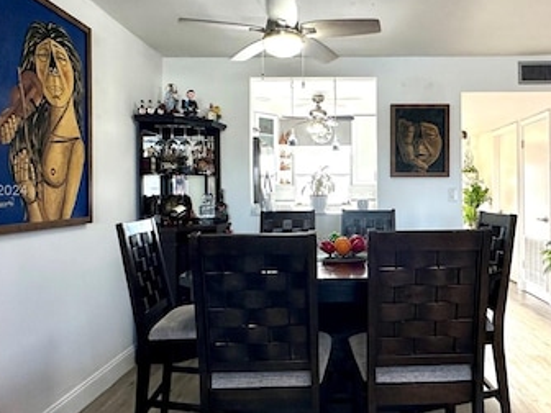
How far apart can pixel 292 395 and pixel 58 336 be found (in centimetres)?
172

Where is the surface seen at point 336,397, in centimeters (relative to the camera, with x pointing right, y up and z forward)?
(32, -94, 213)

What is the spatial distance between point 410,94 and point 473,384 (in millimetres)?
3143

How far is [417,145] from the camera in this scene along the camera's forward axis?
13.2ft

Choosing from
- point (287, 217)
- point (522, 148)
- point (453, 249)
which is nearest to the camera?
point (453, 249)

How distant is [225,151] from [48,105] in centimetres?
191

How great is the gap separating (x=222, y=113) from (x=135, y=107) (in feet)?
2.69

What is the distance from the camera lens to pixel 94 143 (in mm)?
3166

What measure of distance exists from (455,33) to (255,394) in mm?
3122

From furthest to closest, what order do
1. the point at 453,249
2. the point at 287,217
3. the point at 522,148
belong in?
1. the point at 522,148
2. the point at 287,217
3. the point at 453,249

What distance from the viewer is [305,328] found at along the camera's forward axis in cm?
153

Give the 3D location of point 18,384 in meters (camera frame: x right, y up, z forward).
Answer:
(-1.25, -0.88, 2.42)

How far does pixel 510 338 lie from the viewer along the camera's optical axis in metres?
3.59

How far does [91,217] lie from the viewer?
3.00 meters

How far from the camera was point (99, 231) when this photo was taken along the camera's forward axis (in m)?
3.22

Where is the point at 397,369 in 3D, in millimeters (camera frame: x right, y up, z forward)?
(471, -614, 1587)

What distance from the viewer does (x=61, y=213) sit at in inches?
107

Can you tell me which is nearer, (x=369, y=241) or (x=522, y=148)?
(x=369, y=241)

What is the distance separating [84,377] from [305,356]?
79.3 inches

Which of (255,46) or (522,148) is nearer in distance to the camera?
(255,46)

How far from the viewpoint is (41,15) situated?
2.52 meters

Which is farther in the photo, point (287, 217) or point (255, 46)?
point (287, 217)

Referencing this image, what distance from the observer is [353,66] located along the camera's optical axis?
13.5 ft
